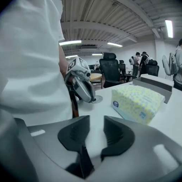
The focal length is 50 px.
What's the 3D distance the yellow-and-white soft tissue pack at (138, 101) to pixel (129, 117)? Tell me briefly.
Answer: Just about 5.2 cm.
Which has the lower depth value, pixel (105, 138) or pixel (128, 46)? Tell me briefly.
Answer: Pixel (105, 138) is the nearer one.
What's the depth of pixel (129, 117) in this frame? Tell me briefly.
Answer: Roughly 10.9 cm from the viewpoint.
Is pixel (104, 60) nearer to the point the photo was taken from than the yellow-and-white soft tissue pack at (138, 101)?
Answer: no
Report the depth value at pixel (111, 88). Tell me briefly.
Answer: Depth: 34.9 cm.
How far does the camera sit from pixel (106, 92)? Tell me briefly.
Answer: It's about 30.2 cm away.
